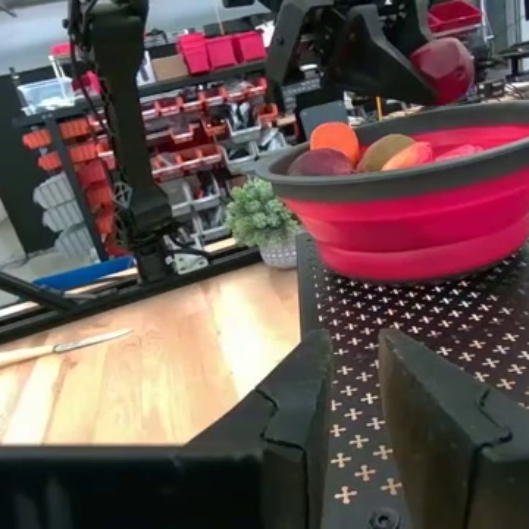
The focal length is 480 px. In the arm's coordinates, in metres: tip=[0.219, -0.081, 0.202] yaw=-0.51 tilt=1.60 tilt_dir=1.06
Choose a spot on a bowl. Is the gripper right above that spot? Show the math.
Bowl: at (423, 222)
Spot straight below the gripper: below the image
Gap right in the image ≈ 0.048 m
Gap up in the image ≈ 0.142 m
Image right, in the arm's axes = (cos(yaw), sin(yaw)) = (cos(-0.51), sin(-0.51)) = (0.873, -0.488)
Image up, in the arm's axes = (-sin(yaw), cos(yaw)) = (0.488, 0.873)
Move = gap right × image right + gap up × image up = 0.048 × (0.873, -0.488) + 0.142 × (0.488, 0.873) = (0.111, 0.101) m
New position = tip + move = (0.219, -0.081) + (0.111, 0.101) = (0.330, 0.020) m
Distance to move = √(0.111² + 0.101²) = 0.150 m
Lined up (within 0.02 m)? 0.150 ≥ 0.02, so no
